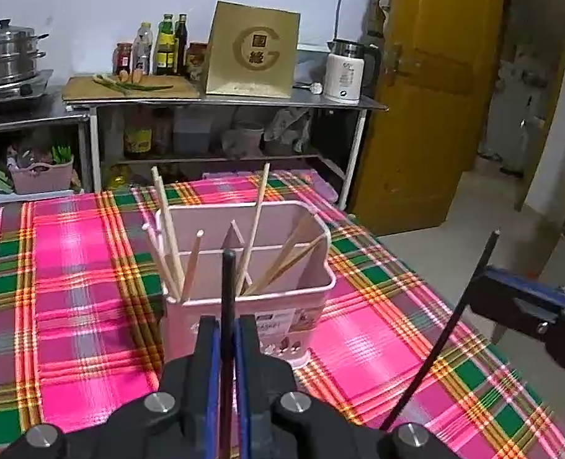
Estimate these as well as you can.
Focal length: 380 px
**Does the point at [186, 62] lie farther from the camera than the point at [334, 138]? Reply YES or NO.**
NO.

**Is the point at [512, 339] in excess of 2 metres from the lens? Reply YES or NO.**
NO.

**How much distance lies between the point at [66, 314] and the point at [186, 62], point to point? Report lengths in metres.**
1.32 metres.

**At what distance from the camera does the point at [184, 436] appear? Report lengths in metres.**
0.07 metres.

